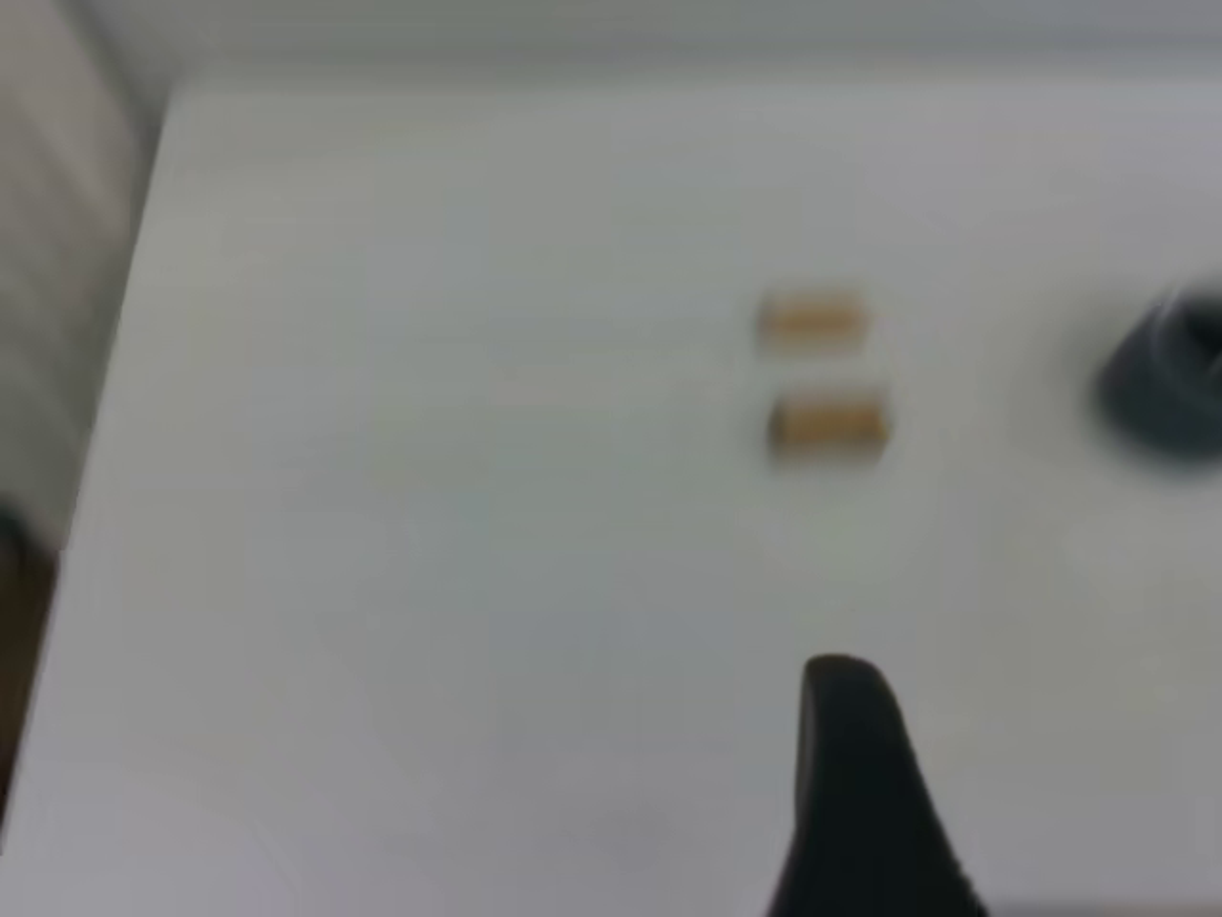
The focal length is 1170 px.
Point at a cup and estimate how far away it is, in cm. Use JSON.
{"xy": [1165, 383], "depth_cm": 61.6}
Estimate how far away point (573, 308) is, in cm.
71.3
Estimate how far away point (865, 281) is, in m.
0.722
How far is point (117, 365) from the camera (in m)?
0.695
